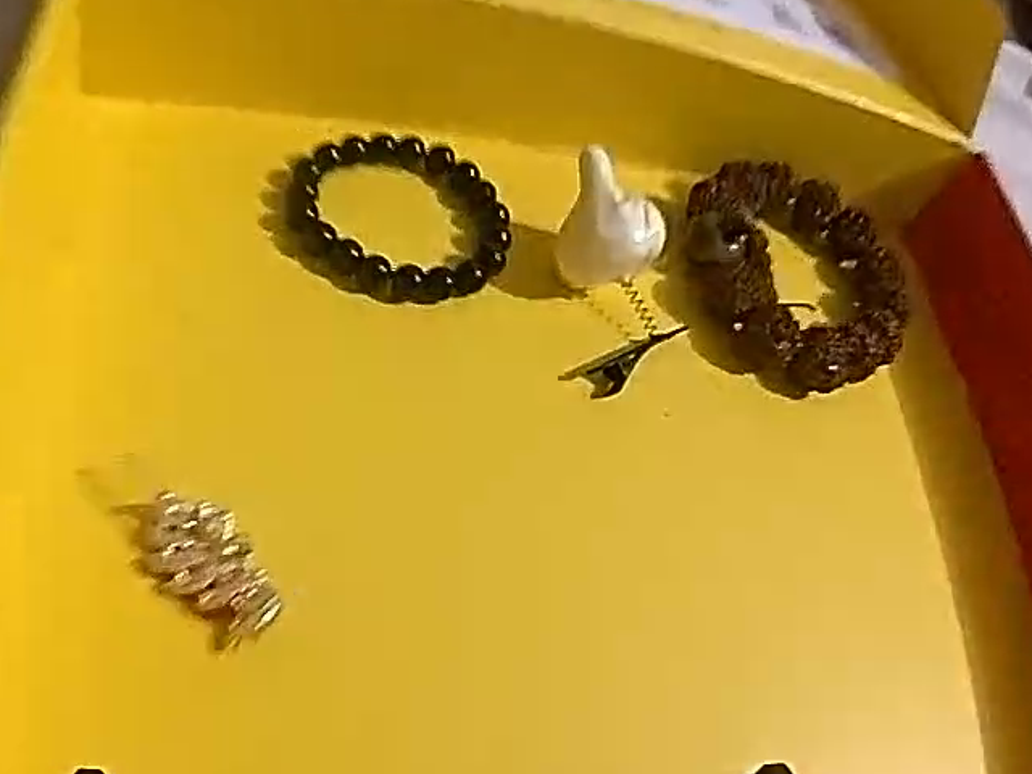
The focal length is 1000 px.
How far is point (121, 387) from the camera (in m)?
0.246
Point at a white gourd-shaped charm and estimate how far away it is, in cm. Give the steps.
Position in the image: (611, 233)
Edge pixels: (569, 214), (665, 241)
Apparent size = sqrt((665 - 569)^2 + (241 - 214)^2) = 100 px
True size: about 2.9 cm
Depth = focal length * true size / apparent size = 1000 * 2.9 / 100 = 29.0 cm
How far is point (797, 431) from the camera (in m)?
0.292
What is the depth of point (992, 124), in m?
0.421
